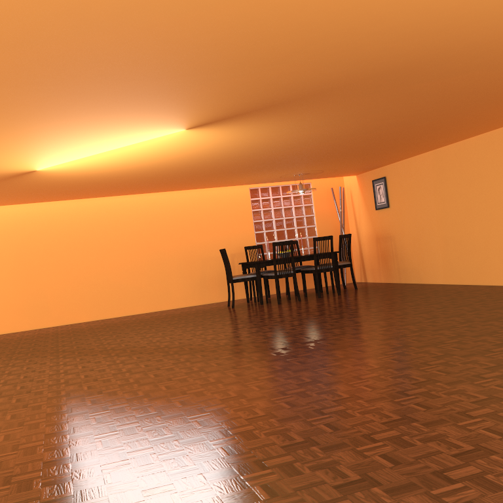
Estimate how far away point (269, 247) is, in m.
7.948
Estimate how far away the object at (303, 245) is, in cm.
821.3
